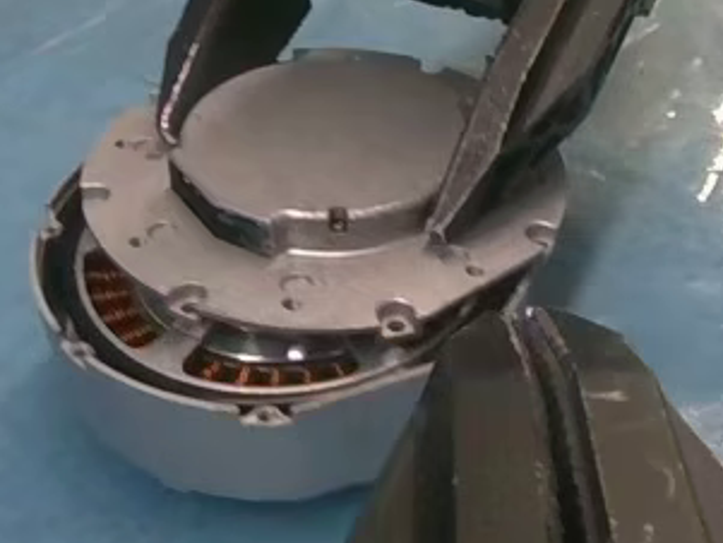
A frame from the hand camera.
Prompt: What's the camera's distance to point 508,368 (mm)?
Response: 81 millimeters, roughly.

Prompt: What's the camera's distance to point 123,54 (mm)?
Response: 312 millimeters, roughly.

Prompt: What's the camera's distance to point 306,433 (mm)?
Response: 152 millimeters, roughly.

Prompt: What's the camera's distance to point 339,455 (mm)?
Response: 158 millimeters, roughly.

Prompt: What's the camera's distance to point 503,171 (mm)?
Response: 165 millimeters, roughly.

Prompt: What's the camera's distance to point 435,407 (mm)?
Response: 78 millimeters, roughly.

